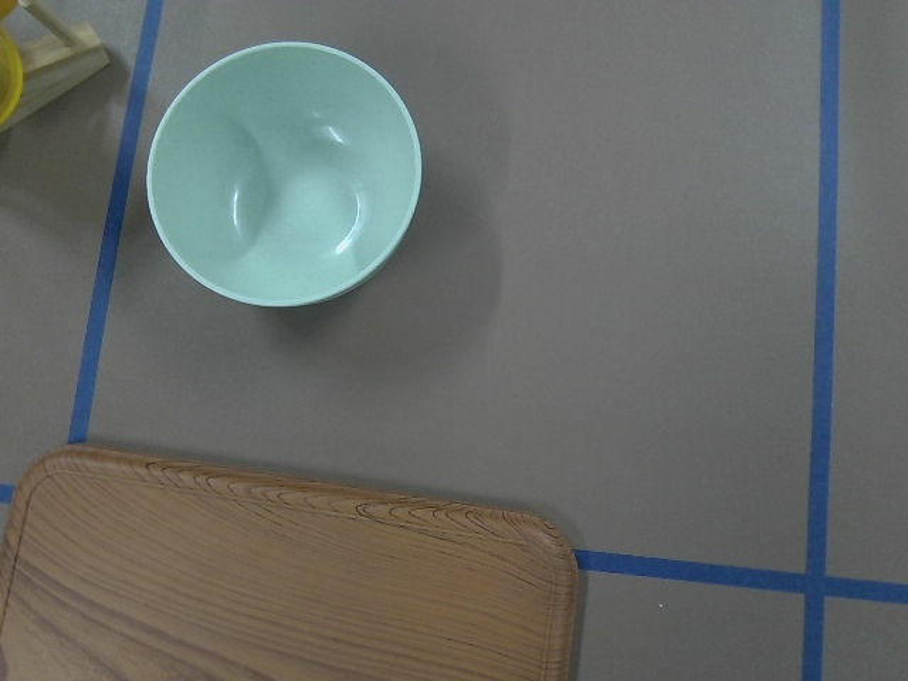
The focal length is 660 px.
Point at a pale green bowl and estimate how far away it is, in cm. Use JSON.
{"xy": [285, 162], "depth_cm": 37.2}
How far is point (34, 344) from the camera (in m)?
0.372
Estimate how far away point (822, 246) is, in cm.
36.4
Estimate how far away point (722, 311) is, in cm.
36.0
